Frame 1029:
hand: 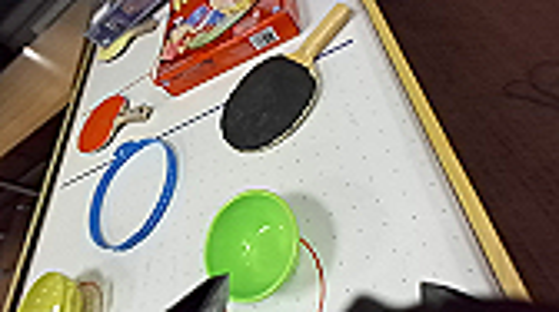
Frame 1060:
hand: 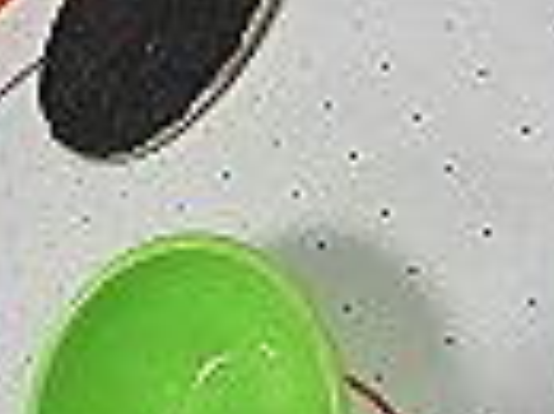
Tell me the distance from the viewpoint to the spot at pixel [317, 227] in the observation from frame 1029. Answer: 12.6 inches
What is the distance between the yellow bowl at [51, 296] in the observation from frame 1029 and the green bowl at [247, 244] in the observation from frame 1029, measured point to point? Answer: 14.0 inches
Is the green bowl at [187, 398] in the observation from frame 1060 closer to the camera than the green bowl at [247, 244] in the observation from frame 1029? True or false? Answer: true
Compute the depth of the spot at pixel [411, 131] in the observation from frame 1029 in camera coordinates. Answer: 12.3 inches
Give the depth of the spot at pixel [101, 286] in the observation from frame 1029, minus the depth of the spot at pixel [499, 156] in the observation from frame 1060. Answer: 10.7 inches
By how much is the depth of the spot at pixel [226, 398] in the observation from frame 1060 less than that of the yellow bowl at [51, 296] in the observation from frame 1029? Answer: 10.4 inches
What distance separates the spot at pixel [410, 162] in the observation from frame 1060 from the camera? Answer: 7.9 inches
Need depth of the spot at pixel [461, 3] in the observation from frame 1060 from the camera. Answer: 8.4 inches
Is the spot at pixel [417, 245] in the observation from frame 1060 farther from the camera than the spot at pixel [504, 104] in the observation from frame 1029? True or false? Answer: false
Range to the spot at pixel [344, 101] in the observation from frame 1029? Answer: 14.7 inches
